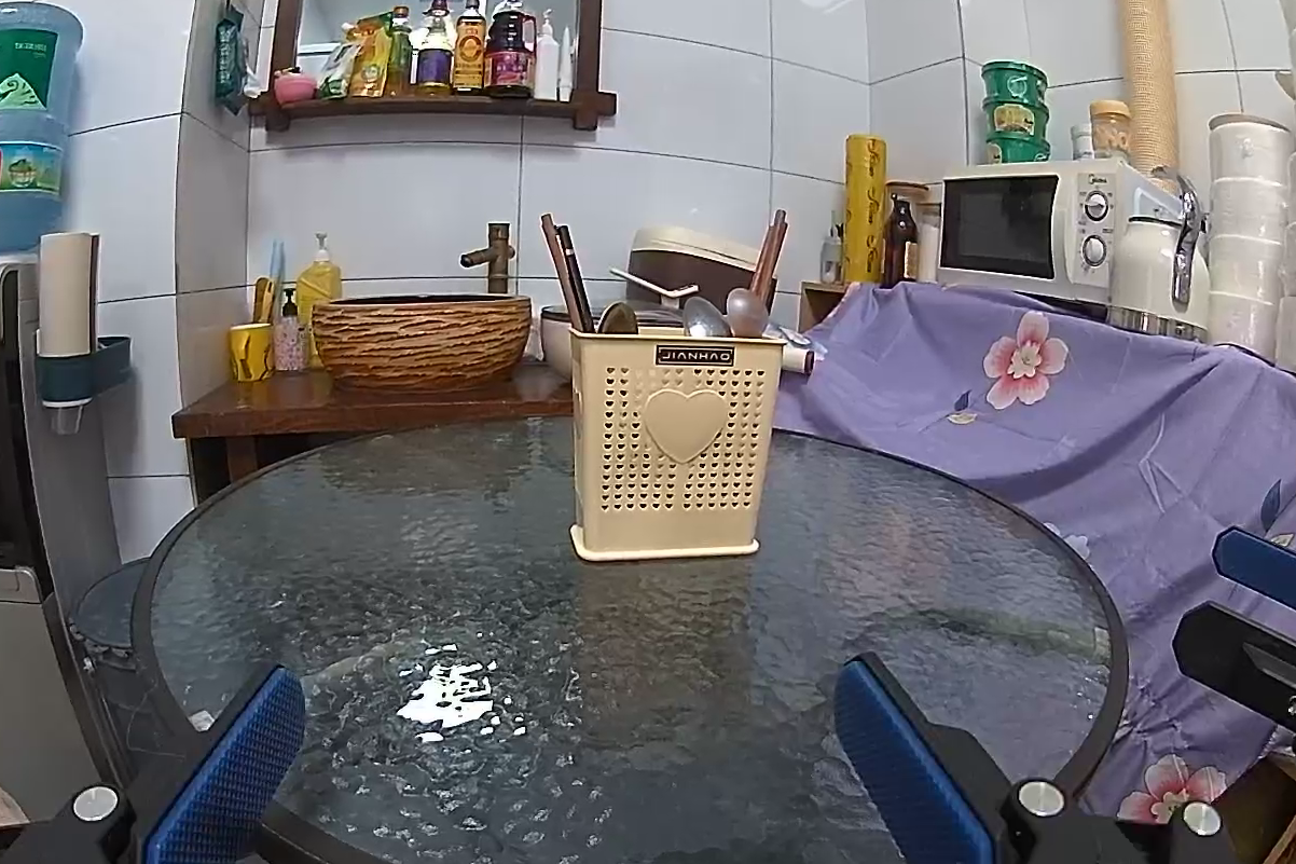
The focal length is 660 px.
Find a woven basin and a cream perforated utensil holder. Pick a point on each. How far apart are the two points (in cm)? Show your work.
Woven basin: at (389, 342), depth ≈ 96.9 cm
Cream perforated utensil holder: at (671, 415), depth ≈ 43.1 cm
Offset across the image ≈ 37.8 cm
Depth offset = 96.9 - 43.1 = 53.8 cm
Distance = √(offset across the image² + depth offset²) = √(37.8² + 53.8²) = 65.8 cm
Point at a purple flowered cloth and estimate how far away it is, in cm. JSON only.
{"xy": [1066, 444], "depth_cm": 70.1}
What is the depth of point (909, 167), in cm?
131.1
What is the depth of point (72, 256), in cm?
65.6
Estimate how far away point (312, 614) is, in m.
0.38
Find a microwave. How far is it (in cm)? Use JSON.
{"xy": [1043, 225], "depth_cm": 86.6}
